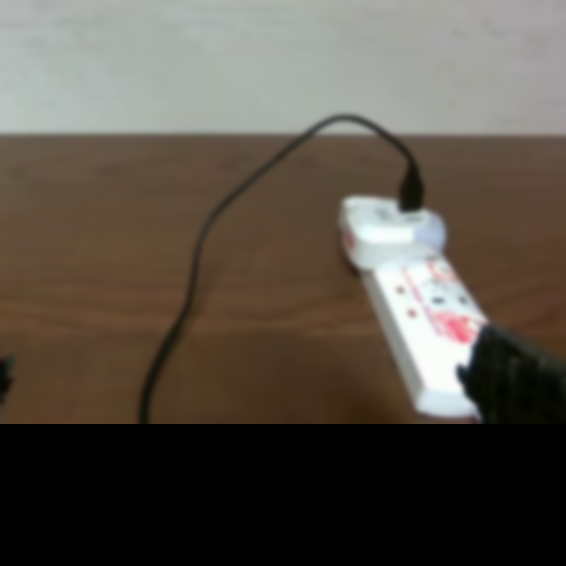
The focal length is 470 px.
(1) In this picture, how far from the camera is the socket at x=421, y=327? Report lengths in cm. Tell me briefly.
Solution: Estimated at 29.0 cm.
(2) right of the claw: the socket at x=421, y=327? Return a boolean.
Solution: true
